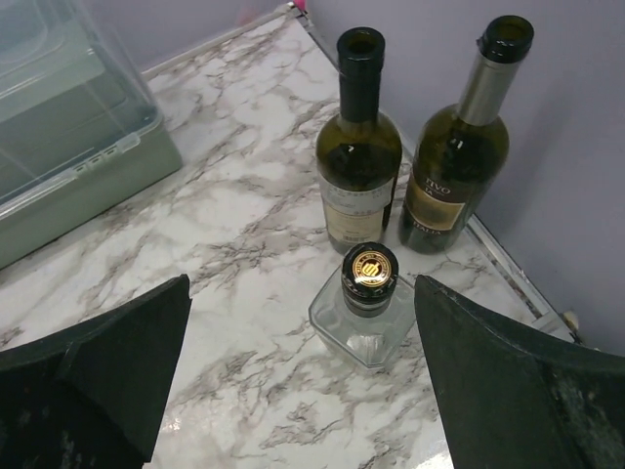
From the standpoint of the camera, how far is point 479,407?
90mm

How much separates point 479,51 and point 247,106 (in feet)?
1.404

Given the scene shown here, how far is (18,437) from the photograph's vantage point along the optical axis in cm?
6.5

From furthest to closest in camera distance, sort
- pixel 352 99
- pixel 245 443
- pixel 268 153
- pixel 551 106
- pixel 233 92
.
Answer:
pixel 233 92 > pixel 268 153 > pixel 245 443 > pixel 551 106 > pixel 352 99

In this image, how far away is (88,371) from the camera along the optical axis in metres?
0.084

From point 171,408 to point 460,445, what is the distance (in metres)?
0.412

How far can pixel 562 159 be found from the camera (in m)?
0.355

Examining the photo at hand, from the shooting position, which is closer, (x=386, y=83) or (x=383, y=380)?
(x=383, y=380)

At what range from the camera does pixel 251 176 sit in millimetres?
544

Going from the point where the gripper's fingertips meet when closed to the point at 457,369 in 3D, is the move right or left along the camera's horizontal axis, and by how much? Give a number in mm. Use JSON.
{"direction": "right", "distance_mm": 45}

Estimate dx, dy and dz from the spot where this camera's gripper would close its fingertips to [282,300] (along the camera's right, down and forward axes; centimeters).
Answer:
(-3.4, 5.8, 32.0)

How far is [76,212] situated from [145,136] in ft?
0.509

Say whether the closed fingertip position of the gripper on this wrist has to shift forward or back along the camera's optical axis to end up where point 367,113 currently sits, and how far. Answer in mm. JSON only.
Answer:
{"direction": "forward", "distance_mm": 120}

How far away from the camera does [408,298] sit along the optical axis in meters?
0.263

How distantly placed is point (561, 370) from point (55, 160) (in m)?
0.505

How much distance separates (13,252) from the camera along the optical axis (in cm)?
50.2

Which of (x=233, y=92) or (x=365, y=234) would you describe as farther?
(x=233, y=92)

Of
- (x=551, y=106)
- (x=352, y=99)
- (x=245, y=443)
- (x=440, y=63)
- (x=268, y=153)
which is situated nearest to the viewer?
(x=352, y=99)

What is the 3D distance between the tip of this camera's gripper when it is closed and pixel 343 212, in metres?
0.218

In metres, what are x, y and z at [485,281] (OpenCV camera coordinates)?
(0.203, 0.053, 0.455)

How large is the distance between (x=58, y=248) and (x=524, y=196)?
1.987ft

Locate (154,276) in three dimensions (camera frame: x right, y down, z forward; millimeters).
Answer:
(-210, 50, 498)

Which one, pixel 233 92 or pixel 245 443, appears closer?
pixel 245 443

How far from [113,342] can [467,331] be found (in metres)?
0.089

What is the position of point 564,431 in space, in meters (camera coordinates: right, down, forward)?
(0.040, 0.031, 0.061)

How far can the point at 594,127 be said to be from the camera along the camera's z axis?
31.0cm

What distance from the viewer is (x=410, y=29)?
459 mm
